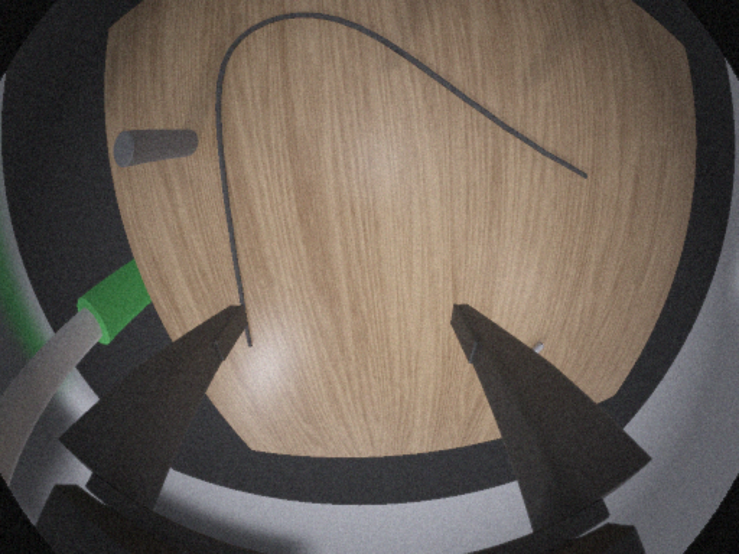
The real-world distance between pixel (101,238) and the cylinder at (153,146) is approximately 1865 mm.
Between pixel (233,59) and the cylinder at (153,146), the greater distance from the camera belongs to pixel (233,59).
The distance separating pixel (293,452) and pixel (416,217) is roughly 449 mm.
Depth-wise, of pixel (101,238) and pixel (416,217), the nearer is pixel (416,217).
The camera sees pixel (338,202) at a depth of 196 mm.
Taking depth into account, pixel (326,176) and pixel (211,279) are 153 mm apart.
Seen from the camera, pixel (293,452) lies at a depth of 388 mm.
